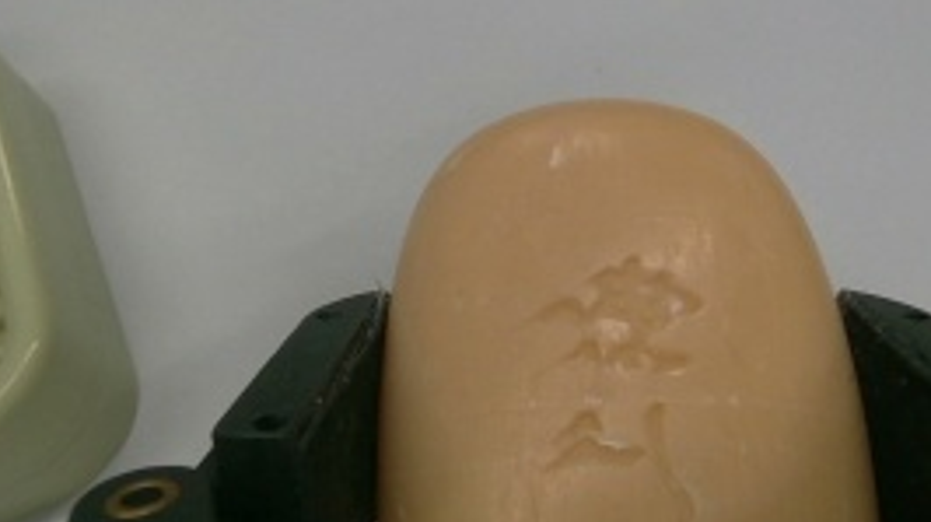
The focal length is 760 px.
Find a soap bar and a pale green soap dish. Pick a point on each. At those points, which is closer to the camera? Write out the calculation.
Soap bar: at (628, 516), depth ≈ 6.6 cm
Pale green soap dish: at (15, 327), depth ≈ 13.5 cm
Compare the depths: 6.6 < 13.5
Answer: soap bar
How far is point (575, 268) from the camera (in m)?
0.076
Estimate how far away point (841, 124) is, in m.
0.199
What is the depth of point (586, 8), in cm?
22.0
